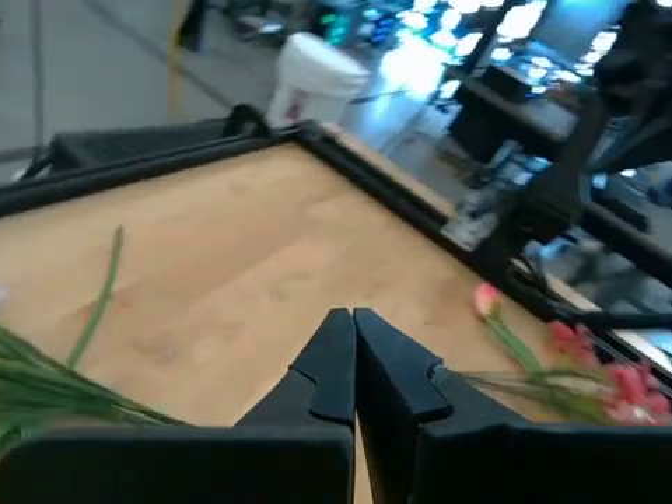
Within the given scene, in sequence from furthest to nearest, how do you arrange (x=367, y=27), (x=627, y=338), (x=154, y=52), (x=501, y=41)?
1. (x=367, y=27)
2. (x=154, y=52)
3. (x=501, y=41)
4. (x=627, y=338)

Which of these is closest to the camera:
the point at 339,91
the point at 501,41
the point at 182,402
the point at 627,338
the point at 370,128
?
the point at 182,402

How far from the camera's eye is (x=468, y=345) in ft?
1.75

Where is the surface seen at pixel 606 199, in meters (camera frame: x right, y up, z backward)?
(0.644, 0.125, -1.123)

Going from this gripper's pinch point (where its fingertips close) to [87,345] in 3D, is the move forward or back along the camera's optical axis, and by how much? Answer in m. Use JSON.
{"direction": "forward", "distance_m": 0.203}

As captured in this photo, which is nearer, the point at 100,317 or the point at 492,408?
the point at 492,408

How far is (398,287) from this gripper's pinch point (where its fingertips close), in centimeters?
45.8

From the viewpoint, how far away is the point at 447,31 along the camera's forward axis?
4.70m

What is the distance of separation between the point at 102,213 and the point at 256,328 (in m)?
0.19

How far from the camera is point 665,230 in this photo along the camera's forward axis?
119.5cm

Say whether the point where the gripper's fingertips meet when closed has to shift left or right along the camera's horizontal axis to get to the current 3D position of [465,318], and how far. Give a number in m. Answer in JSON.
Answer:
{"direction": "right", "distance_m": 0.158}

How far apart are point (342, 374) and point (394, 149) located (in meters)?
3.48

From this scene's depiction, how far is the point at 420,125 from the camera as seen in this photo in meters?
4.22

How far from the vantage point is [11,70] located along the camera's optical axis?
2115 mm

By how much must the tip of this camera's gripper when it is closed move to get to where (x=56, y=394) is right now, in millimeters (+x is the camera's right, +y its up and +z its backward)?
(-171, -65, -150)

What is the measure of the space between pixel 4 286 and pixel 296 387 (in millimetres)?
344

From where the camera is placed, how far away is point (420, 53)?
489.3 cm

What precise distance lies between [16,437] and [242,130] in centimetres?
53.1

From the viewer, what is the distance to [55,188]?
0.39m

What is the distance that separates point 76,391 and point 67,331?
6.8 centimetres

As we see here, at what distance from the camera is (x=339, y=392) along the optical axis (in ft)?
0.22

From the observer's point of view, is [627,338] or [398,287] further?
[627,338]

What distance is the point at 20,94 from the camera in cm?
200.1

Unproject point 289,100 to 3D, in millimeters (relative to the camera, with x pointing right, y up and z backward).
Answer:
(-260, 829, -2472)

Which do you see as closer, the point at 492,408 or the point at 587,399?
the point at 492,408

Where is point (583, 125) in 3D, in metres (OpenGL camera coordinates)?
(0.323, 0.166, -0.616)

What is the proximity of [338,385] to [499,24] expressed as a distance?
49.48 inches
